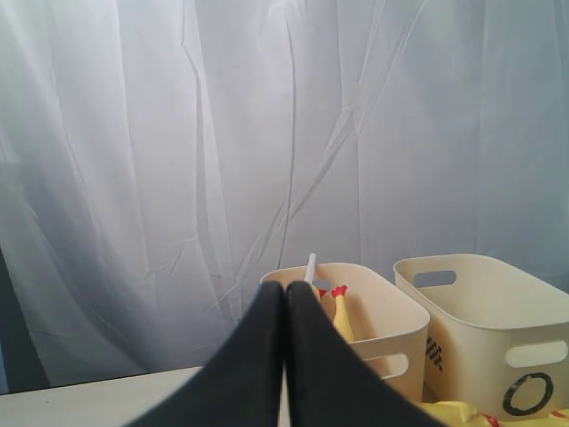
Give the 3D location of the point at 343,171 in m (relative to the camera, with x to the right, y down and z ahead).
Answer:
(0.109, -0.079, 0.830)

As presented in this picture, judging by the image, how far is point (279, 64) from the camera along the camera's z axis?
2.490 ft

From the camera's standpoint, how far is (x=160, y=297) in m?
0.850

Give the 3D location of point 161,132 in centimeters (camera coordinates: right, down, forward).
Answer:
(-21.1, -14.0, 76.3)

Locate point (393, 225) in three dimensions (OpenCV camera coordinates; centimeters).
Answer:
(21.1, 2.4, 87.6)

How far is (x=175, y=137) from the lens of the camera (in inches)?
30.24

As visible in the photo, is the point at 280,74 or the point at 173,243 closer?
the point at 280,74

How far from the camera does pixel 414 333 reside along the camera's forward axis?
511 millimetres

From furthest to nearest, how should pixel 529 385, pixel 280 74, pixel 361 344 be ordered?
pixel 280 74
pixel 529 385
pixel 361 344

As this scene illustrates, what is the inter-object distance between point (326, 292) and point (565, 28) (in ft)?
2.143

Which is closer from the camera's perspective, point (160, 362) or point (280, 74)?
point (280, 74)

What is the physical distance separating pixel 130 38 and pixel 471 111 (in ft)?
2.024

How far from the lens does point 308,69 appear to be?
2.523 feet

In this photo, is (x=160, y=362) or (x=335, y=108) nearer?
(x=335, y=108)

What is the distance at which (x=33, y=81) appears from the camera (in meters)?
0.718

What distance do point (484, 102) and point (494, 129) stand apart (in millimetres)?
57

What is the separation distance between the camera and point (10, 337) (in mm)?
886

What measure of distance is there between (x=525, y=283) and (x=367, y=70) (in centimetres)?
42.6

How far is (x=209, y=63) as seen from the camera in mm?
742

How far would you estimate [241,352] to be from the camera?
0.270 feet

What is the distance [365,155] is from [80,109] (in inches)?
19.74

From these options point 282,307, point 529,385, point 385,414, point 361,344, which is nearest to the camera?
point 385,414

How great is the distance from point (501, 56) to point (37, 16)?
31.15 inches
